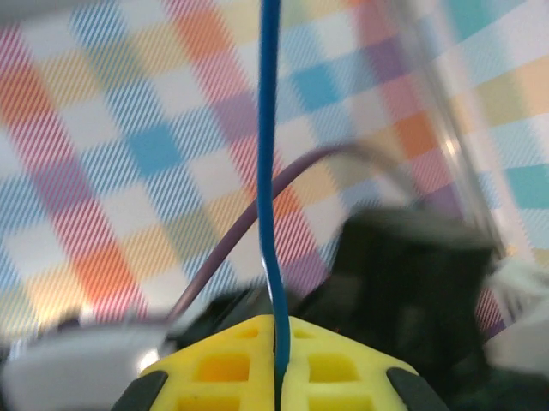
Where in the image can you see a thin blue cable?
(268, 163)

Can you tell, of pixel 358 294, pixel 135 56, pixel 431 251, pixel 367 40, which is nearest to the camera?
pixel 431 251

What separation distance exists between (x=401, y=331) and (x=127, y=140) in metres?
0.612

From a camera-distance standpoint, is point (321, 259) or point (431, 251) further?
point (321, 259)

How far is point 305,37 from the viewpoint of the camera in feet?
2.266

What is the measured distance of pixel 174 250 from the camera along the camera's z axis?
646 millimetres

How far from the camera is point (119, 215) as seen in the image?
628mm

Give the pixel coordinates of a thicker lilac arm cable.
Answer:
(215,257)

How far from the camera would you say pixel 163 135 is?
0.642 metres

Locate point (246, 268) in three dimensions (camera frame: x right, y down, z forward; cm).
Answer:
(-4.7, 12.1, 66.2)

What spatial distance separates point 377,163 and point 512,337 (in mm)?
457

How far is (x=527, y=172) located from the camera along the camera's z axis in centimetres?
62.6

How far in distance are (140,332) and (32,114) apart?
0.563 m

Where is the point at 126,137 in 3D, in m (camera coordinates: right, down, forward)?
(-0.270, -0.130, 0.630)

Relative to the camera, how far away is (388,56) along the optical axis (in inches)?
28.54

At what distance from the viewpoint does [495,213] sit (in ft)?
2.415

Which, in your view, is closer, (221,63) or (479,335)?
(479,335)

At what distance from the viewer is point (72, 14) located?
612 millimetres

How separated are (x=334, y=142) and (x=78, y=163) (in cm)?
49.7
